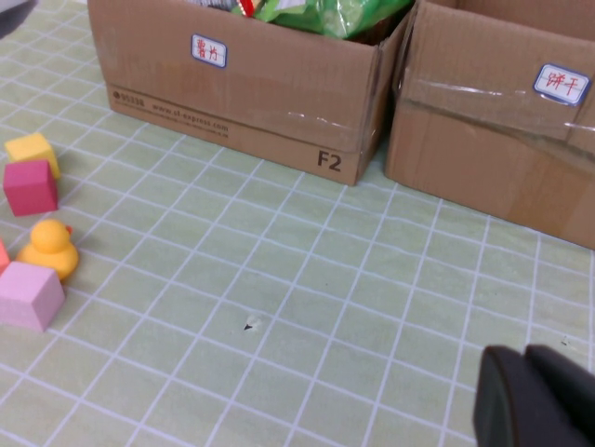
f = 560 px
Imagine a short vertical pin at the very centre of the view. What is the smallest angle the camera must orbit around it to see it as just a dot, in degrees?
48 deg
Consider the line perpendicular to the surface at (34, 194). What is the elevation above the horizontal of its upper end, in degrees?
0 deg
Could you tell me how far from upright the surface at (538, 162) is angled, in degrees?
5 deg
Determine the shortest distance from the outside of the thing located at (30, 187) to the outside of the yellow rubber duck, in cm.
6.1 cm
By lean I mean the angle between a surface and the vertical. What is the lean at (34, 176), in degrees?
85 deg
